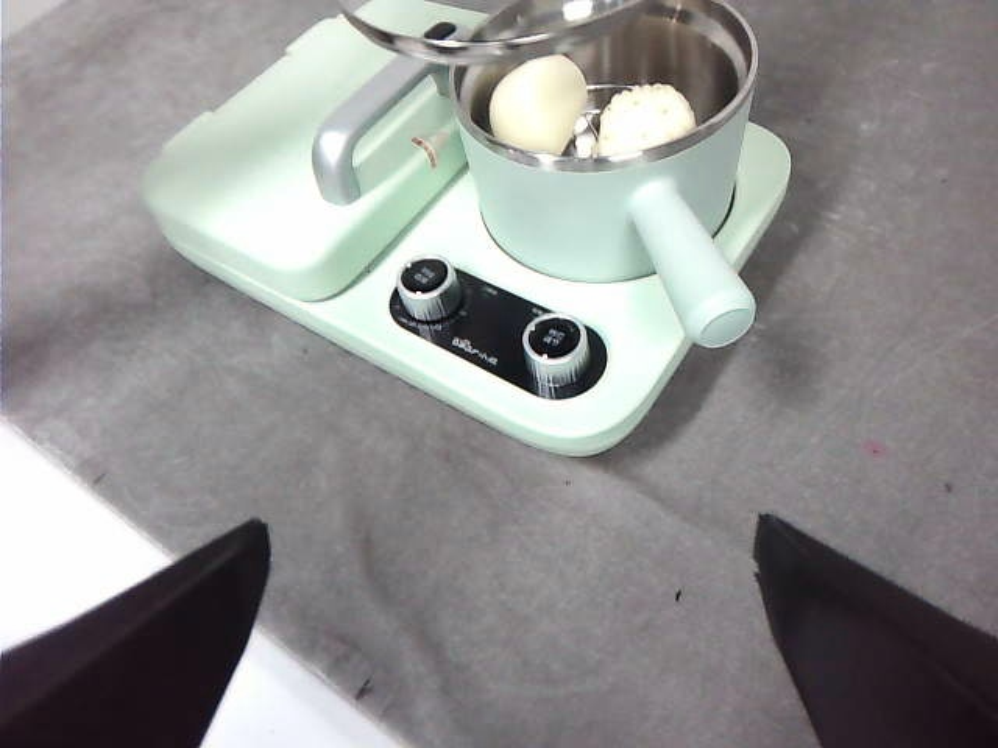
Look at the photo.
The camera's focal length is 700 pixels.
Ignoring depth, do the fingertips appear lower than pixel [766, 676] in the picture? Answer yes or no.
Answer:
No.
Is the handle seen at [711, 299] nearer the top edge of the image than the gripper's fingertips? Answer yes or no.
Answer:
Yes.
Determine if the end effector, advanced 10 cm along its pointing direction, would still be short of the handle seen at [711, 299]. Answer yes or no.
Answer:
Yes.
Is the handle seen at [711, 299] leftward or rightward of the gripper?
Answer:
Right.
